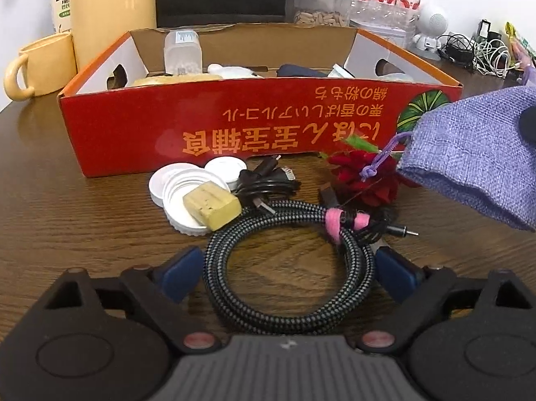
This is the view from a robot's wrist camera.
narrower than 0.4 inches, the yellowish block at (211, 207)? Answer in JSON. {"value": false}
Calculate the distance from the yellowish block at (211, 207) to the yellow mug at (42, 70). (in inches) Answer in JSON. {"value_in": 15.4}
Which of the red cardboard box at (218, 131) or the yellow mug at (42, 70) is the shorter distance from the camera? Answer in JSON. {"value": "red cardboard box"}
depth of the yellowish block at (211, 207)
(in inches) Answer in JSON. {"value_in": 6.2}
